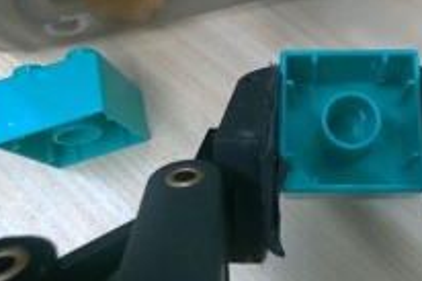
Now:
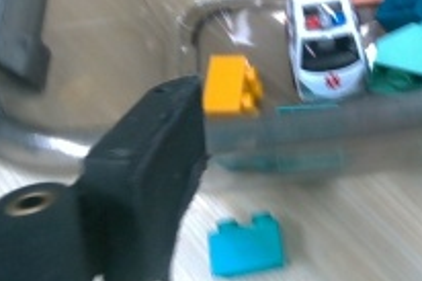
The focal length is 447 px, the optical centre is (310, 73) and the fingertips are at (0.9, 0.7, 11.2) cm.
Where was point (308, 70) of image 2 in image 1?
out of view
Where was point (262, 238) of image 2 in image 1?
[73, 78]
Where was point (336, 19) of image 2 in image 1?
out of view
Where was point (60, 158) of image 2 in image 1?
out of view
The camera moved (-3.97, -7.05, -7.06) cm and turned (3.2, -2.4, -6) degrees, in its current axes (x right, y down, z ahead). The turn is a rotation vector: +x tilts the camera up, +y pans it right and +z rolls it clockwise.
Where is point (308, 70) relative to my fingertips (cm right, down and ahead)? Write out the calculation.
In image 1: out of view, so can't triangulate
Depth ≈ 23.5 cm
Right of the camera = (x − centre x) × depth ÷ focal length = (308 − 310) × 23.5 ÷ 447 = -0.1 cm
Down from the camera = (y − centre y) × depth ÷ focal length = (70 − 73) × 23.5 ÷ 447 = -0.2 cm
From the fingertips = (right, down, depth) − fingertips = (-0.1, -0.2, 23.5) − (0.9, 0.7, 11.2) = (-1.0, -0.9, 12.3) cm
Is that point where the fingertips would close? no
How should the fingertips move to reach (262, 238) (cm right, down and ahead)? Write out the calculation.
In image 1: (73, 78)
Lens distortion: small
Without the rotation = (73, 78) rotated by (-3.2, 2.4, 6) degrees = (96, 79)
Parallax in x = 96 − 262 = -166 px
Pixels from centre = 96 − 310 = -214 px
Depth = (focal length × move right − pixels from centre × move ahead) ÷ parallax = (447 × (-3.97) − (-214) × (-7.06)) ÷ (-166) = (-1774.59 − 1510.84) ÷ (-166) = -3285.43 ÷ (-166) = 19.8 cm
Right of the camera = (x − centre x) × depth ÷ focal length = (262 − 310) × 19.8 ÷ 447 = -2.1 cm
Down from the camera = (y − centre y) × depth ÷ focal length = (238 − 73) × 19.8 ÷ 447 = 7.3 cm
From the fingertips = (right, down, depth) − fingertips = (-2.1, 7.3, 19.8) − (0.9, 0.7, 11.2) = (-3.0, 6.6, 8.6) cm
Is that point where the fingertips would close? no
